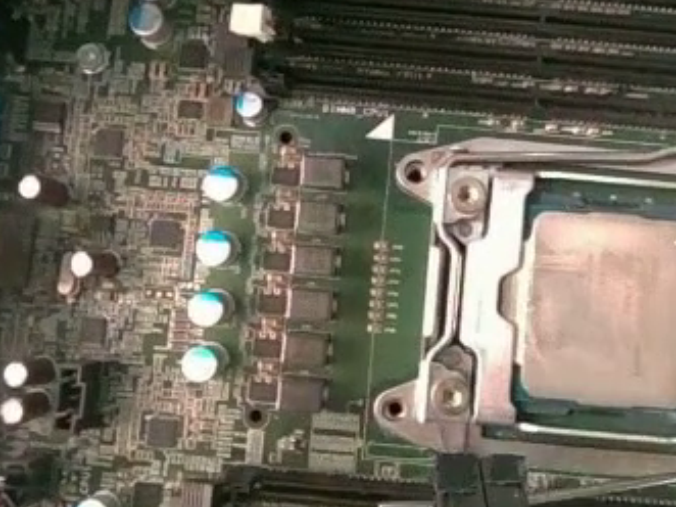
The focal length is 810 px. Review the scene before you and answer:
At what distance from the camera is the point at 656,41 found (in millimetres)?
187

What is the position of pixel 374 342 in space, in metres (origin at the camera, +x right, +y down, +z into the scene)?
(0.009, 0.021, 0.194)

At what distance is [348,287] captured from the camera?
195 millimetres

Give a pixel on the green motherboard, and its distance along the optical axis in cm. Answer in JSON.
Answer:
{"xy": [188, 88], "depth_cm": 20.0}

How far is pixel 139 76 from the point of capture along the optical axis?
0.202 meters

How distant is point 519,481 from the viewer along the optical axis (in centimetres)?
14.3

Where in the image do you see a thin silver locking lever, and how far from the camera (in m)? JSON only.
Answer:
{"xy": [648, 479], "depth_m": 0.185}

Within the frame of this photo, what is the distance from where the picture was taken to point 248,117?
7.56 inches

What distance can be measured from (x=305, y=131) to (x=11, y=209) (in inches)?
2.84

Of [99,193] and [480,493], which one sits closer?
[480,493]

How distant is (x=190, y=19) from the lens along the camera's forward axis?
0.201m

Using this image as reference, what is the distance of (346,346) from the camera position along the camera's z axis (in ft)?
0.638

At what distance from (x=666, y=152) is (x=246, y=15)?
4.03 inches

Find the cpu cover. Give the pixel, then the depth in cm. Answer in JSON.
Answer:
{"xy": [462, 295], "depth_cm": 18.7}

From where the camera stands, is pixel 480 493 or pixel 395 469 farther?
pixel 395 469

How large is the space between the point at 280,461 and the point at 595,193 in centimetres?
9.7

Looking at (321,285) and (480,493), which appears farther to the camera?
(321,285)

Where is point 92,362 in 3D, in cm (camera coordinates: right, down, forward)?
(-5.6, 2.5, 19.7)

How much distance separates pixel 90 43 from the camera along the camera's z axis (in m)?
0.200

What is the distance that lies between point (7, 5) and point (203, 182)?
6.6 centimetres
